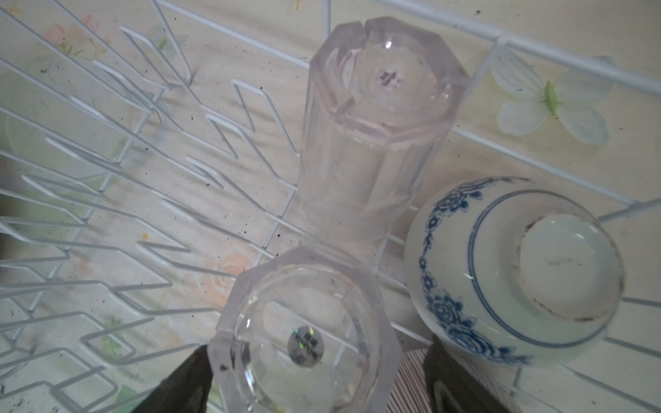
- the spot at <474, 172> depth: 21.6 cm
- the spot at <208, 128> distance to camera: 23.1 cm
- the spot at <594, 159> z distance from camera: 21.6 cm
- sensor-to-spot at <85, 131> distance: 23.3 cm
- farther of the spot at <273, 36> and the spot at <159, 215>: the spot at <273, 36>
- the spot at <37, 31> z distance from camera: 26.1 cm
